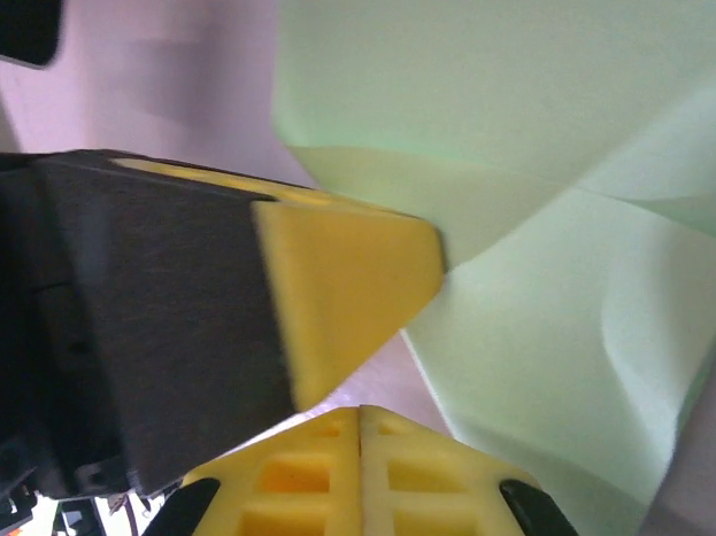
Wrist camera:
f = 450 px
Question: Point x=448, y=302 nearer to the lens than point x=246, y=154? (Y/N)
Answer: Y

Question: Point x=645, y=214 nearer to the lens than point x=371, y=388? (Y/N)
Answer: Y

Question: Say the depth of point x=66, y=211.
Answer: About 6.8 centimetres

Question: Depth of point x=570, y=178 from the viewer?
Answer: About 7.2 centimetres

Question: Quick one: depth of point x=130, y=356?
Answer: About 7.2 centimetres

